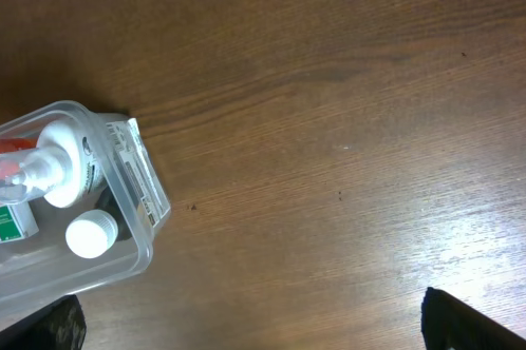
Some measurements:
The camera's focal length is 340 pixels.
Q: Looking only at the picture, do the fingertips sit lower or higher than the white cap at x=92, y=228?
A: lower
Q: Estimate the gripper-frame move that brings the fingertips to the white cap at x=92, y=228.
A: left: 99 mm, then down: 48 mm, then forward: 124 mm
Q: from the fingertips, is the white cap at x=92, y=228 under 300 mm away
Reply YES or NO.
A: YES
